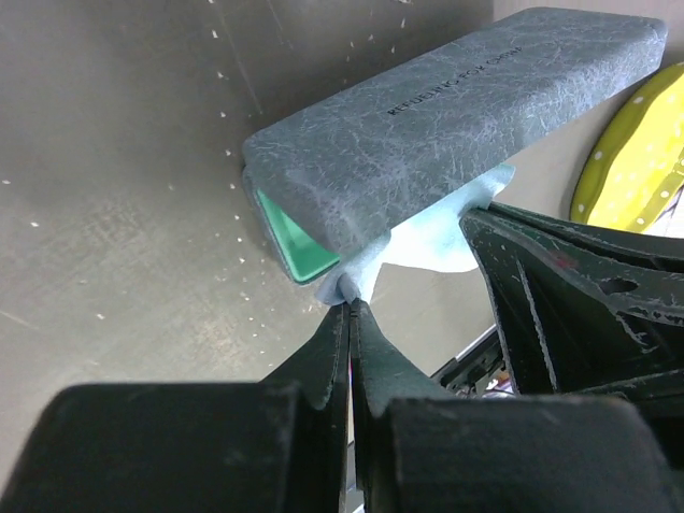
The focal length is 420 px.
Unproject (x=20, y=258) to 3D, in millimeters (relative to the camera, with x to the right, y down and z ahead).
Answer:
(-114, 1, 149)

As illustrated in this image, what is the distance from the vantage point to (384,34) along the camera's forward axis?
185 millimetres

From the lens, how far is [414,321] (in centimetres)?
32.4

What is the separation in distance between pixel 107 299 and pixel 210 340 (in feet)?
0.190

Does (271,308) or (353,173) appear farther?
(271,308)

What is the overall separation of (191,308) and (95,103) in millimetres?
99

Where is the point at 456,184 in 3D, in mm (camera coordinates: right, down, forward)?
(35, -22, 129)

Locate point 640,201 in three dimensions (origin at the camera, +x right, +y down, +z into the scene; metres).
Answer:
(0.323, -0.059, 0.445)

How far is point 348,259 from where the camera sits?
14.0cm

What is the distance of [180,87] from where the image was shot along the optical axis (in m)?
0.150

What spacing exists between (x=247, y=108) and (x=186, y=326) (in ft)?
0.353

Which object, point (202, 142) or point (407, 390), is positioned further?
point (202, 142)

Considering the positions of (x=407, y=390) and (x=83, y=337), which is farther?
(x=83, y=337)

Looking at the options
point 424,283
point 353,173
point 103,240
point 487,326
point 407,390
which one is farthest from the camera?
point 487,326

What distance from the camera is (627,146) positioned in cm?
33.8

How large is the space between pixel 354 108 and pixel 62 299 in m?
0.135

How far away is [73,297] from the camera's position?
0.167 meters

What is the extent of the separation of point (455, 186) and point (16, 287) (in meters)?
0.159

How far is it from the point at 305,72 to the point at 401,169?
8.3 centimetres

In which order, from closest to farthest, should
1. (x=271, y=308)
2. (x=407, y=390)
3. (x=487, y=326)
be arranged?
(x=407, y=390)
(x=271, y=308)
(x=487, y=326)

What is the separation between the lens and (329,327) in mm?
115

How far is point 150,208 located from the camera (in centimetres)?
16.6

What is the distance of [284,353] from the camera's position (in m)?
0.257
